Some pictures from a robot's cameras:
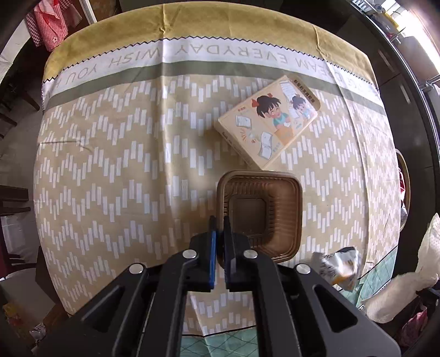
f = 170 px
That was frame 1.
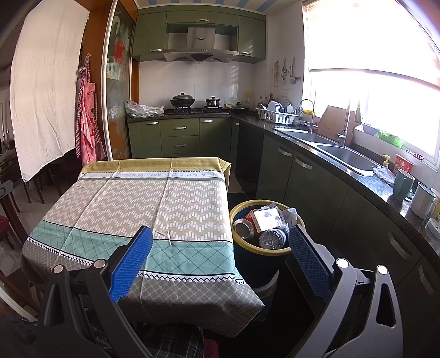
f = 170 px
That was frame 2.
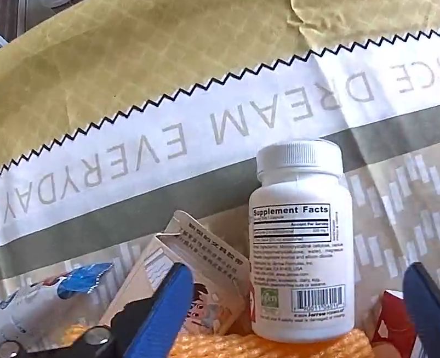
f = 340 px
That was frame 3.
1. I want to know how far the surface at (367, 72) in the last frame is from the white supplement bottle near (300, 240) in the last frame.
11.5 centimetres
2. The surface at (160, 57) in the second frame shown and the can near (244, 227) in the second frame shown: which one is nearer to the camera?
The can near (244, 227) in the second frame shown
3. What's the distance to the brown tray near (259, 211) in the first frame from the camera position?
14.1 centimetres
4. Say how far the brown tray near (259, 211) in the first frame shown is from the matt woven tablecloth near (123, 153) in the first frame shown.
13.0 centimetres
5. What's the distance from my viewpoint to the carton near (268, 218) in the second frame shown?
43.7 centimetres
